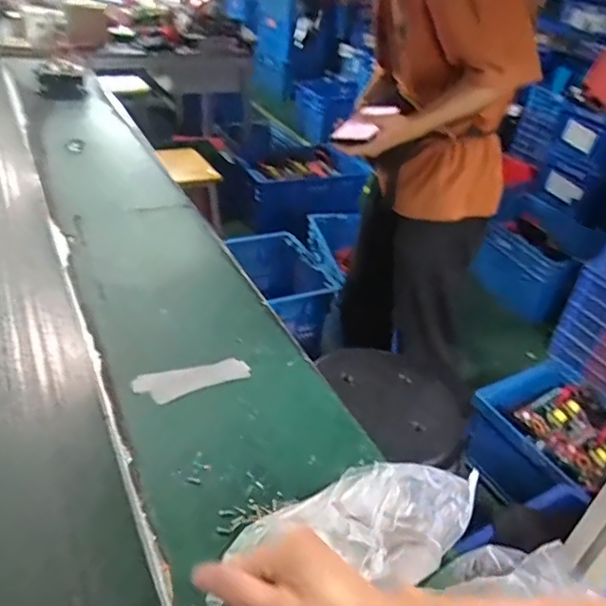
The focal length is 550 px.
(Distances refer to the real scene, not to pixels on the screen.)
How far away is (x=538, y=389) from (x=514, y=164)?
1.463 meters

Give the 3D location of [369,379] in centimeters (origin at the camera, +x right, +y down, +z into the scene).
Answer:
(14.2, 16.4, 117.0)

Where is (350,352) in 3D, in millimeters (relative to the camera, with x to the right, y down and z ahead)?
(102, 108, 1182)

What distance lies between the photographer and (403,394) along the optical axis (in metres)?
1.160

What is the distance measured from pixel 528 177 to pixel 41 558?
2.641 m

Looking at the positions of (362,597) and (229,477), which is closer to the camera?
(362,597)

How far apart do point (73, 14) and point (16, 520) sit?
1894mm

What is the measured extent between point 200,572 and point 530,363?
6.526ft

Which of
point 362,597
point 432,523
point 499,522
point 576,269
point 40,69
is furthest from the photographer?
point 576,269

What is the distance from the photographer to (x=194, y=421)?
671 mm

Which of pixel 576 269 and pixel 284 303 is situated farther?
pixel 576 269

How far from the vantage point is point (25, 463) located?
1.971ft

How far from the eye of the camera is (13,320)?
79.9 cm

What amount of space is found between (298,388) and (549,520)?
682mm

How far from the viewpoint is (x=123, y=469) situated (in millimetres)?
611

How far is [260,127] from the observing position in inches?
99.36

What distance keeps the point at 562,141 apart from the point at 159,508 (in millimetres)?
2417

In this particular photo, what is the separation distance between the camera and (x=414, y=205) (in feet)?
4.033

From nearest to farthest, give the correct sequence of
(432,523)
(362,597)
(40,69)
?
(362,597) < (432,523) < (40,69)

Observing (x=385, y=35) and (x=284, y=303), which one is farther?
(x=284, y=303)

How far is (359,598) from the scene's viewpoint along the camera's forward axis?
1.178ft

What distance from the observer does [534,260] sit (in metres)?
2.084

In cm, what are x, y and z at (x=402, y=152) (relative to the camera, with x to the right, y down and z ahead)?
(19.6, -29.7, 107.7)
